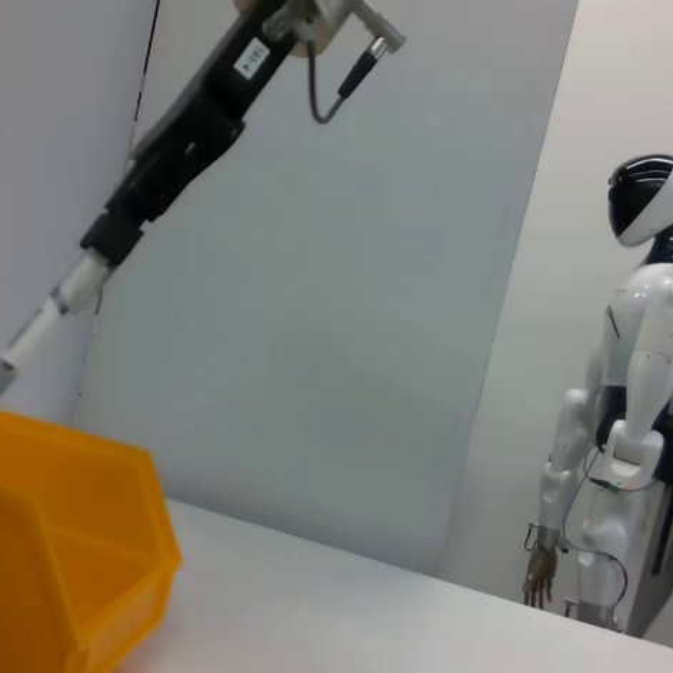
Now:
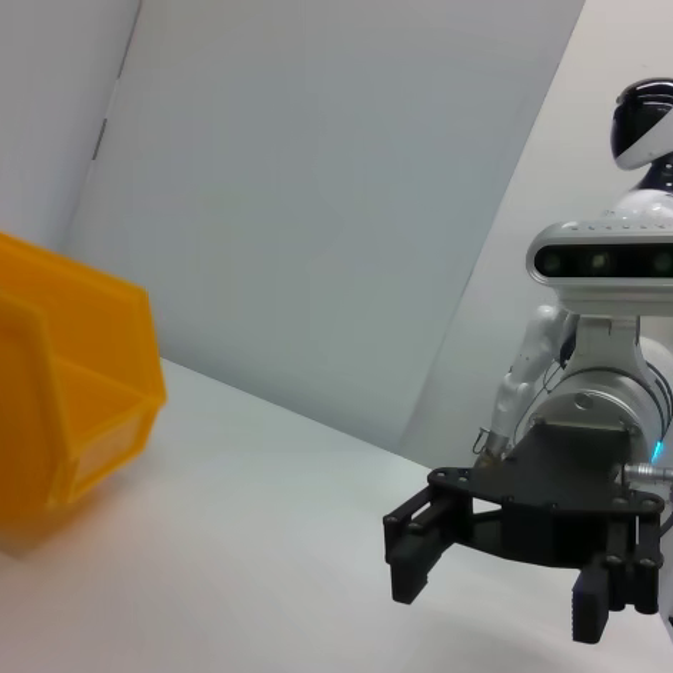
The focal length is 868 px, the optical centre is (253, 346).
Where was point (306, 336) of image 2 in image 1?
[326, 464]
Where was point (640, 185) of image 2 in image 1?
[647, 260]
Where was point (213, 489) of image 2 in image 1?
[243, 648]
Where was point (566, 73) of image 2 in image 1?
[555, 162]
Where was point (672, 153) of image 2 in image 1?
out of view
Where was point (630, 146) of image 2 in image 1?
[630, 224]
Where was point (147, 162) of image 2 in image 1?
[148, 311]
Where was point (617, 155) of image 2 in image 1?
[619, 233]
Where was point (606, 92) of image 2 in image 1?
[597, 174]
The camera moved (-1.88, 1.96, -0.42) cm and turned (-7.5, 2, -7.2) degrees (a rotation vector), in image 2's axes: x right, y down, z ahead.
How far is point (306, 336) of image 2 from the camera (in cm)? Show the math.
In image 1: (326, 464)
Lens distortion: small
Without the rotation = (326, 464) rotated by (7.5, -2, 7.2) degrees = (287, 356)
Parallax in y = 356 − 336 = 20 px
Pixels from centre = 356 − 346 = 10 px
Depth = (focal length × move down − pixels from centre × move ahead) / parallax = (868 × 1.96 − 10 × (-0.42)) / 20 = (1701.28 − (-4.2)) / 20 = 1705.48 / 20 = 85.3 cm
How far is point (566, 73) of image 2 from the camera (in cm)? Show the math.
In image 1: (555, 162)
Lens distortion: small
Without the rotation = (555, 162) rotated by (7.5, -2, 7.2) degrees = (559, 82)
Parallax in y = 82 − 73 = 9 px, too small to triangulate
Estimated depth ≈ 251.5 cm
